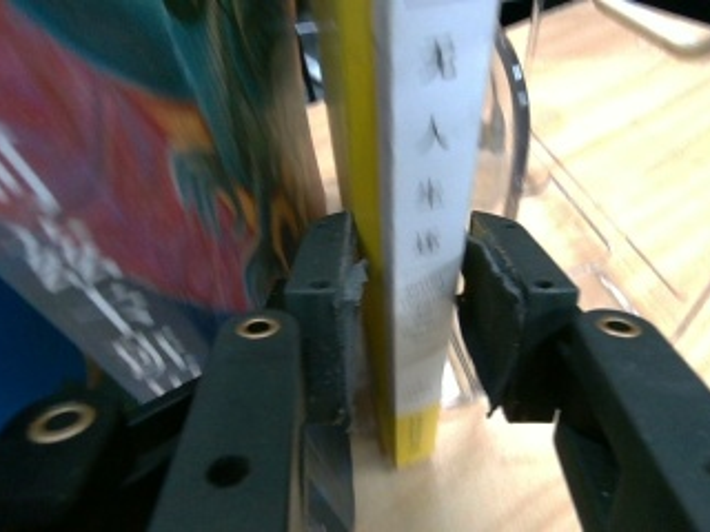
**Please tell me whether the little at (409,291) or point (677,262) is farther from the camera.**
Point (677,262)

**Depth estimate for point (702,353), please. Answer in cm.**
17.7cm

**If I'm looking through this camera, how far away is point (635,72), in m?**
0.325m

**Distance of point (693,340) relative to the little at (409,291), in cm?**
15.9cm

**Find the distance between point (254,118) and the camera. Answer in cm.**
11.5cm

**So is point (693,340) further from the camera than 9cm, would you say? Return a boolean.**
True

